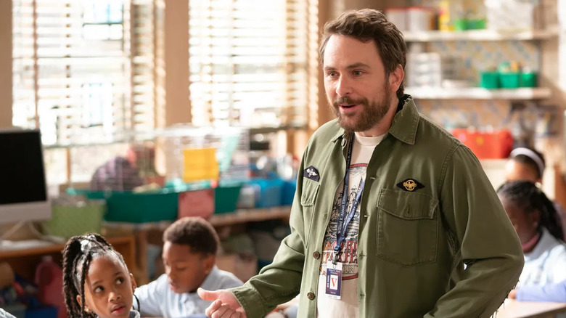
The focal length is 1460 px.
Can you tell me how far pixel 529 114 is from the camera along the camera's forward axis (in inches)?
385

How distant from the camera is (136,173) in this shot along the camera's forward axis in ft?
25.3

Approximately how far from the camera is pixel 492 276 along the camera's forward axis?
2.82 m

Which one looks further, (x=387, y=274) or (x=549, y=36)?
(x=549, y=36)

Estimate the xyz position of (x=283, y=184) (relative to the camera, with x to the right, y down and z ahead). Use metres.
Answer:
(0.00, 0.15, 8.79)

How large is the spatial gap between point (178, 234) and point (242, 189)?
2989 millimetres

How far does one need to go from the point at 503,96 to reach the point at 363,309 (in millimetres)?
6754

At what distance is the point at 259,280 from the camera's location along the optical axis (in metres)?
3.29

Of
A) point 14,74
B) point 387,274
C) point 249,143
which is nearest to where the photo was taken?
point 387,274

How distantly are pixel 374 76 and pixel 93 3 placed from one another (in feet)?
17.9

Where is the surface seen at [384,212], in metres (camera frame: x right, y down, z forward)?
(0.21, 0.11, 2.98)

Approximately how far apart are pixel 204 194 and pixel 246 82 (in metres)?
2.03

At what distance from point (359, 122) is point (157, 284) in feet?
8.53

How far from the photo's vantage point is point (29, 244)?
7293mm

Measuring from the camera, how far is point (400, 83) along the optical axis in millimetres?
3135

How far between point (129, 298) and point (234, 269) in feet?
15.4

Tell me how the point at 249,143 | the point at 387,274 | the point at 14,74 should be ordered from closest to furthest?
the point at 387,274, the point at 14,74, the point at 249,143

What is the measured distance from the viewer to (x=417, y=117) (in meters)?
3.08

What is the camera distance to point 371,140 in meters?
3.14

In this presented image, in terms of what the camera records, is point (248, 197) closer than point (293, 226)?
No

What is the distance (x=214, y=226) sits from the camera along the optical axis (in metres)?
8.60

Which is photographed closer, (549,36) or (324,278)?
(324,278)

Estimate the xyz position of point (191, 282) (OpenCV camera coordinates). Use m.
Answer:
(-0.33, 0.45, 5.36)
